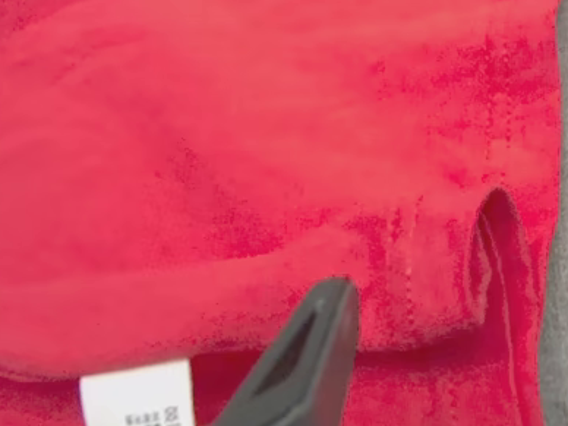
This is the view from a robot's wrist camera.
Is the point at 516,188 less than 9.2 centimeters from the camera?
No.
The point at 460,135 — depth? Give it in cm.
It's about 16.7 centimeters away.
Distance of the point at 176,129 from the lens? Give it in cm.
20.4 centimeters or so.
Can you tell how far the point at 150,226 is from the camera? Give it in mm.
Around 196 millimeters.
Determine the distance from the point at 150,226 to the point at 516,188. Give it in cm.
Roughly 9.4 centimeters in a straight line.
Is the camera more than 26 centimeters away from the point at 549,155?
No.
